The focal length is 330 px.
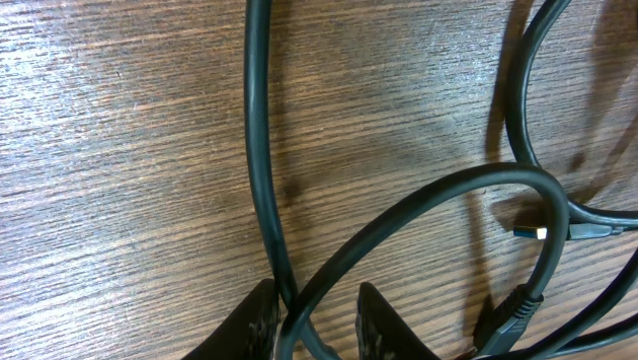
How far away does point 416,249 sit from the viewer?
12.0 centimetres

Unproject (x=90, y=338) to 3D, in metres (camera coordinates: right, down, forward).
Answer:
(-0.069, 0.048, 0.098)

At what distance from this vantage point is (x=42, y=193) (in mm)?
81

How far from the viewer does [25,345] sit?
94 millimetres

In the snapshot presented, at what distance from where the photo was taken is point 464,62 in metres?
0.10

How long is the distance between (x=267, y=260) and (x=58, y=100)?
6.6cm

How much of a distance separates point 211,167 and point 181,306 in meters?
0.05

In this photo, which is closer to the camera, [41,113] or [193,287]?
[41,113]

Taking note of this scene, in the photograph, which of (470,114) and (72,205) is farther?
(470,114)

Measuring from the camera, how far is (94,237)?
8.8 centimetres

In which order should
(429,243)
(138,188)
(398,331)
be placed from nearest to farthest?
1. (398,331)
2. (138,188)
3. (429,243)

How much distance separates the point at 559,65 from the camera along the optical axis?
109mm

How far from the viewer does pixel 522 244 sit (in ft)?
0.44

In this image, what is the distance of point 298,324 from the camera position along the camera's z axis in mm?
99

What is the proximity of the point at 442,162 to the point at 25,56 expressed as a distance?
4.47 inches

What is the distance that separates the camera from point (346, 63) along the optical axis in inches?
3.55

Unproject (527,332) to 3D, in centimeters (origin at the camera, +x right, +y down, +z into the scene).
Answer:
(10.1, 7.4, 15.7)

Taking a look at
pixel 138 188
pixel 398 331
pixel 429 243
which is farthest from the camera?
pixel 429 243

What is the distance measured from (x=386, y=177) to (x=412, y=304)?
5.7cm

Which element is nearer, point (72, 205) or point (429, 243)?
point (72, 205)

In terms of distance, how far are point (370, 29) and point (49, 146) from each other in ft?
0.28

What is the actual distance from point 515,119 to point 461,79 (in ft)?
0.08

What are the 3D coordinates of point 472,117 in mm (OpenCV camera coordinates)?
(50, -21, 107)
